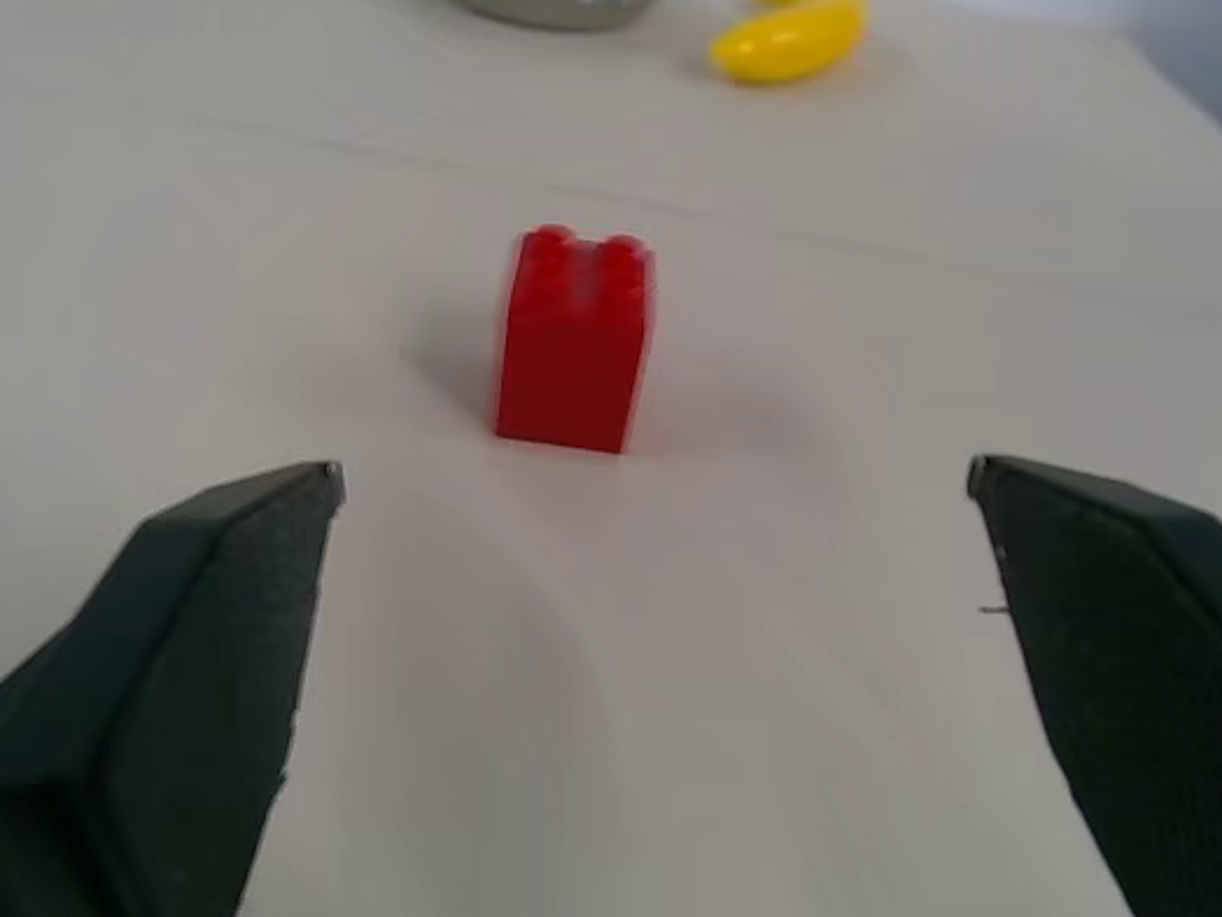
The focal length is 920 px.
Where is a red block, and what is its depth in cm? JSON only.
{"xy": [579, 297], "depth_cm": 19.5}
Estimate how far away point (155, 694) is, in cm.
6.1
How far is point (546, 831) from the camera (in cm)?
14.0
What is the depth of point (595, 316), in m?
0.192
